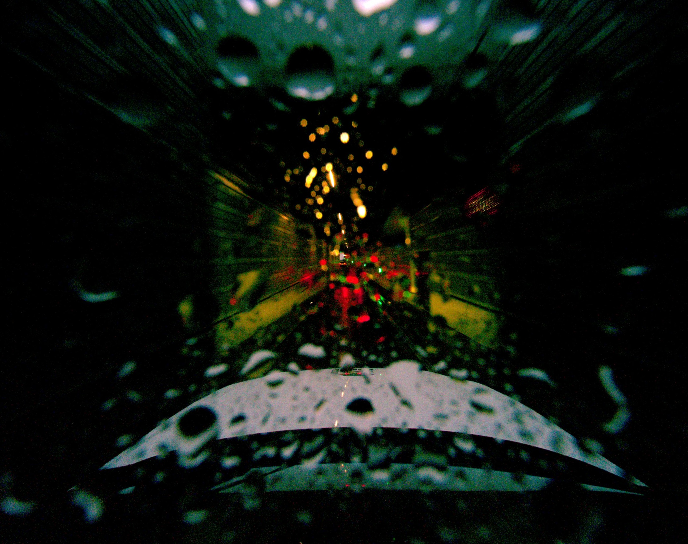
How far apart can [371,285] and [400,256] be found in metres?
10.5

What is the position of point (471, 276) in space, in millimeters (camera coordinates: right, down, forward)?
(2527, 127, 5327)

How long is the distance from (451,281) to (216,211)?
17.7 feet

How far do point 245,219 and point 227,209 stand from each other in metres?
0.89

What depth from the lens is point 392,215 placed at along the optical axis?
577 inches

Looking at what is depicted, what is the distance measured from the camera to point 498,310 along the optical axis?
4406mm

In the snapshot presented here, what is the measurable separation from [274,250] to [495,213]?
6.01 meters

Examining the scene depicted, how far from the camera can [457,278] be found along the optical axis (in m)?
6.09

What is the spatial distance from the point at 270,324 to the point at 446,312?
4851mm

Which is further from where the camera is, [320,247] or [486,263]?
[320,247]

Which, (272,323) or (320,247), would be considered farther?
(320,247)

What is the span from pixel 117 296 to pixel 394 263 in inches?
519

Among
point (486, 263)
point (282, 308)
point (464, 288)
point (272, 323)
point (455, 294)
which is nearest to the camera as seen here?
point (486, 263)

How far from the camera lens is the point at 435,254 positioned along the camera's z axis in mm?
7669

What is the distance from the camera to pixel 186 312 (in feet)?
12.0

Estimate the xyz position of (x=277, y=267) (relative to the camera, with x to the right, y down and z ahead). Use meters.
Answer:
(-2.29, -0.10, 8.25)

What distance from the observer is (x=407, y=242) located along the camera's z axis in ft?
37.0

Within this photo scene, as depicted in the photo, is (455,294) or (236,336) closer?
(236,336)

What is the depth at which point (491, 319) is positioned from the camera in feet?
15.2

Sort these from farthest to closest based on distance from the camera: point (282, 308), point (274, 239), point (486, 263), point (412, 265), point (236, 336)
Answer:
point (412, 265) > point (282, 308) > point (274, 239) > point (236, 336) > point (486, 263)

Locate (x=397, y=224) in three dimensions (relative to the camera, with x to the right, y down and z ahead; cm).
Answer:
(253, -236, 1341)

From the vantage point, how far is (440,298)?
7240mm

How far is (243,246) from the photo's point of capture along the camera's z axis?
224 inches
